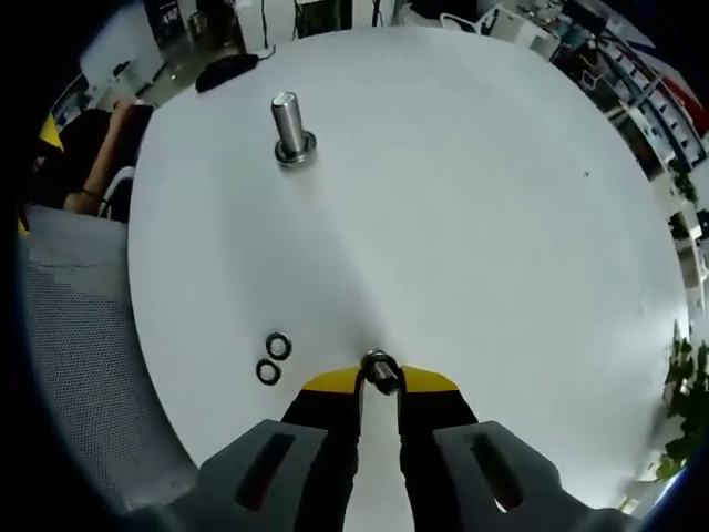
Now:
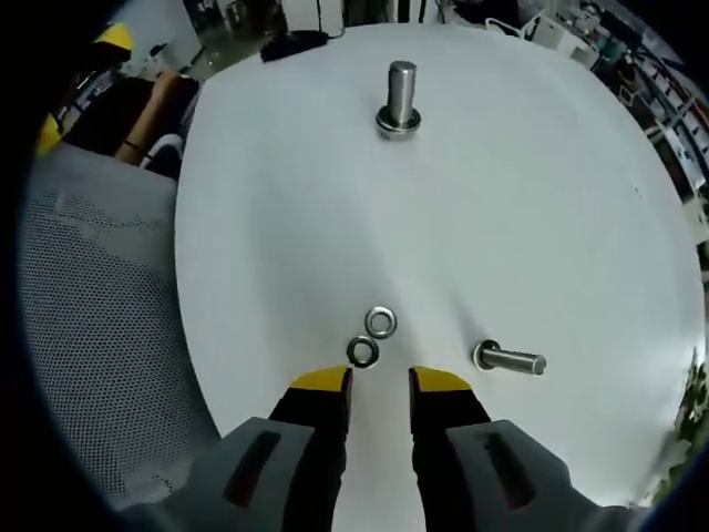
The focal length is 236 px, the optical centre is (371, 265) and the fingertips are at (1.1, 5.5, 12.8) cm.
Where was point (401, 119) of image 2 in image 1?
[295, 148]
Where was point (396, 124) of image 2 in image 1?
[291, 154]
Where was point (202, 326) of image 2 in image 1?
[162, 350]
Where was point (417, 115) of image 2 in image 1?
[311, 140]
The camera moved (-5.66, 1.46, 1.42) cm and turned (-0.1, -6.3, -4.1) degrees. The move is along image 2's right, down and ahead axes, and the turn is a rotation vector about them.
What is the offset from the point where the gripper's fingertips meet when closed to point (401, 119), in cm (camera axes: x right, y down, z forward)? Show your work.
Match in image 1: (295, 148)
Lens distortion: too large to triangulate
Depth by eye ≈ 15.1 cm
Right of the camera ≈ 2.2 cm
Down from the camera ≈ -11.0 cm
From the fingertips = (right, down, depth) - fingertips = (2.2, -11.0, 15.1) - (1.1, 5.5, 12.8) = (1.1, -16.5, 2.3) cm
If I closed now, would that point be between the fingertips? no
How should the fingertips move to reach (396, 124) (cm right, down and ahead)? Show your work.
Match in image 1: (291, 154)
Lens distortion: too large to triangulate
Depth by eye ≈ 15.6 cm
Right of the camera ≈ 1.9 cm
Down from the camera ≈ -10.8 cm
From the fingertips = (right, down, depth) - fingertips = (1.9, -10.8, 15.6) - (1.1, 5.5, 12.8) = (0.8, -16.3, 2.8) cm
If I closed now, would that point be between the fingertips? no
